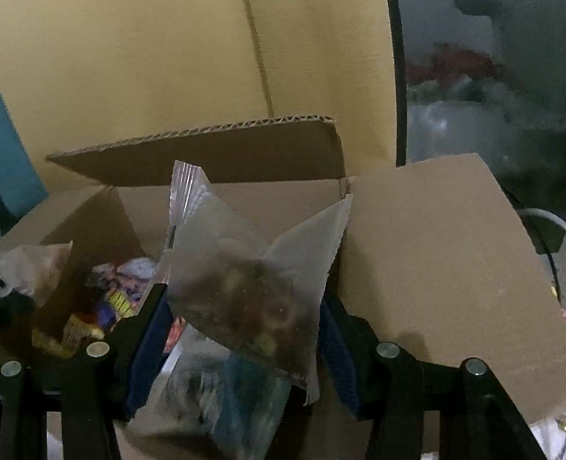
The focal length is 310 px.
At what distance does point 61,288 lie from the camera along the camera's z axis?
260 mm

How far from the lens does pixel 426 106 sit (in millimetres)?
499

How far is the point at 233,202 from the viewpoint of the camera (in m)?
0.308

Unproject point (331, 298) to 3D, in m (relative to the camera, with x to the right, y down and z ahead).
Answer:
(0.017, 0.023, 0.104)

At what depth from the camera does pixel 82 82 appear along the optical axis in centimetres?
23.7

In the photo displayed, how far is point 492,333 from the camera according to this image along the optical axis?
107 millimetres

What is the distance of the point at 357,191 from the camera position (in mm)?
241

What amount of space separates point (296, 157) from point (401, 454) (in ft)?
0.661

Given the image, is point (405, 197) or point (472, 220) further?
point (405, 197)

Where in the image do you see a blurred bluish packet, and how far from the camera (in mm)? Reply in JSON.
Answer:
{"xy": [221, 398], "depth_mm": 147}

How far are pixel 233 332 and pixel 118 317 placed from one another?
18.7cm

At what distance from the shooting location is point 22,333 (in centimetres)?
18.4

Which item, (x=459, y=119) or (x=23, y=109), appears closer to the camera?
(x=23, y=109)

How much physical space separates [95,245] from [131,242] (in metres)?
0.060

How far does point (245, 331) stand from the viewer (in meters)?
0.104

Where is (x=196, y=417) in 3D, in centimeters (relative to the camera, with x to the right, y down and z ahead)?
(-4.2, 10.1, 14.1)

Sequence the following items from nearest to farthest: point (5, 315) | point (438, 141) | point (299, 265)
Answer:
point (299, 265), point (5, 315), point (438, 141)

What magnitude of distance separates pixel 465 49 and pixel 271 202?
18.38 inches
